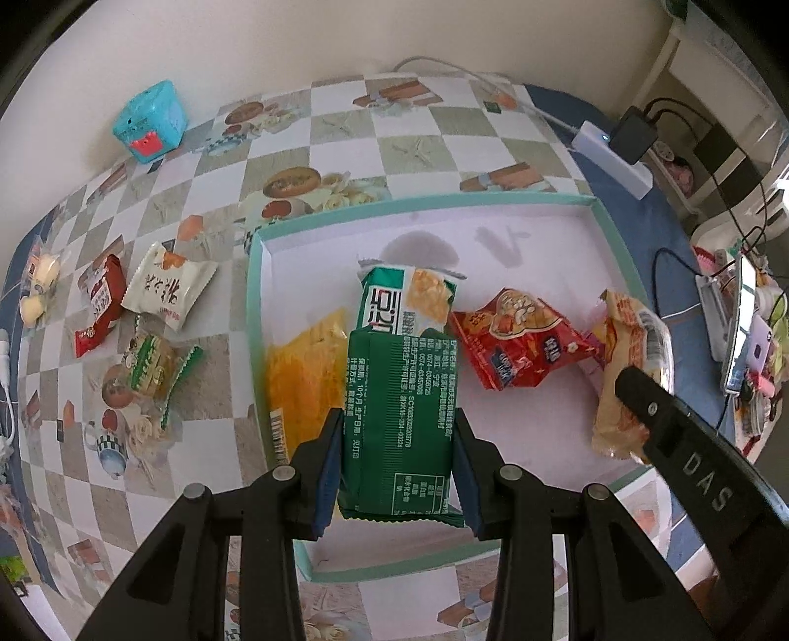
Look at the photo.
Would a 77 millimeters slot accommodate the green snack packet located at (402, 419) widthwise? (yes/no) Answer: yes
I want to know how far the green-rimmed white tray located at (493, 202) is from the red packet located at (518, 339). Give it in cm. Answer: Around 11.9 centimeters, point to point.
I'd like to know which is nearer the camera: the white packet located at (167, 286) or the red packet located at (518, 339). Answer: Looks like the red packet.
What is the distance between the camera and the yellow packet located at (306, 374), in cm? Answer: 14.8 centimeters from the camera.
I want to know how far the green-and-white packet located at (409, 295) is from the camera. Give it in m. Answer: It's 0.175 meters away.
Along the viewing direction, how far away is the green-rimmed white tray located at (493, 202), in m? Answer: 0.209 meters.
